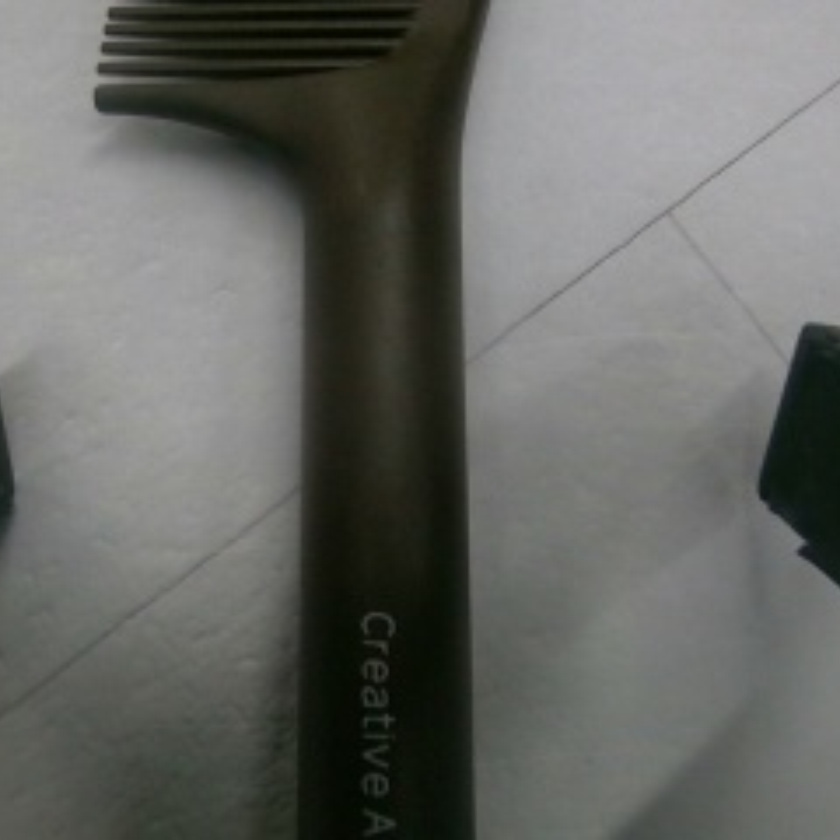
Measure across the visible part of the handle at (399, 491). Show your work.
Actual size ≈ 1.6 cm
Endpoints: (306, 491), (463, 491)
Size in the image = 463 - 306 = 157 px
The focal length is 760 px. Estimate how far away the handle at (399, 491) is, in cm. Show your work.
Distance = focal length * actual size / size in the image = 760 * 1.6 / 157 = 7.7 cm
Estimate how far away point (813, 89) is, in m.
0.105
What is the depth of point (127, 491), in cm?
9.4
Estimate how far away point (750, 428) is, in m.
0.100
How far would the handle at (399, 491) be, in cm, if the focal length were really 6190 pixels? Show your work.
Distance = focal length * actual size / size in the image = 6190 * 1.6 / 157 = 63.1 cm
